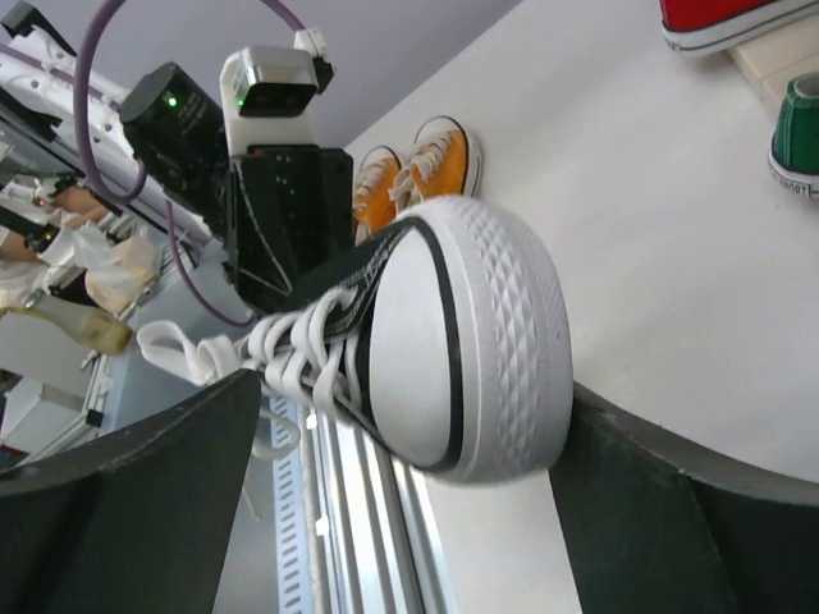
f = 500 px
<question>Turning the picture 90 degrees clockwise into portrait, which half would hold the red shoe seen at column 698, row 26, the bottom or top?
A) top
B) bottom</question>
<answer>B</answer>
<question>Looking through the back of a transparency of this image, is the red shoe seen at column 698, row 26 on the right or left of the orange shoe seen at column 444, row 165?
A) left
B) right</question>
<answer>A</answer>
